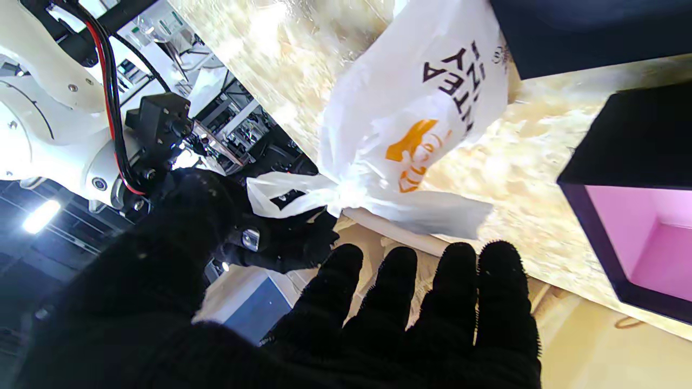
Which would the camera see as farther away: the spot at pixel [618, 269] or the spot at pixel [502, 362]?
spot at pixel [618, 269]
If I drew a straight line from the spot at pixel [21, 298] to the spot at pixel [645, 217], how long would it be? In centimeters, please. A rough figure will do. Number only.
463
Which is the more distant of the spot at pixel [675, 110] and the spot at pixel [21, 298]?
spot at pixel [21, 298]
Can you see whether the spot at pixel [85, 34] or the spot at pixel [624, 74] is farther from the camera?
spot at pixel [85, 34]
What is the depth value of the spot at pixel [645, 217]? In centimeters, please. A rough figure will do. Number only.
21
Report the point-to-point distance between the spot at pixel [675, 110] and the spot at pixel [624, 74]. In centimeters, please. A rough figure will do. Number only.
4
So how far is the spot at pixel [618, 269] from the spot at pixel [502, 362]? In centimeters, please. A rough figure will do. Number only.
18
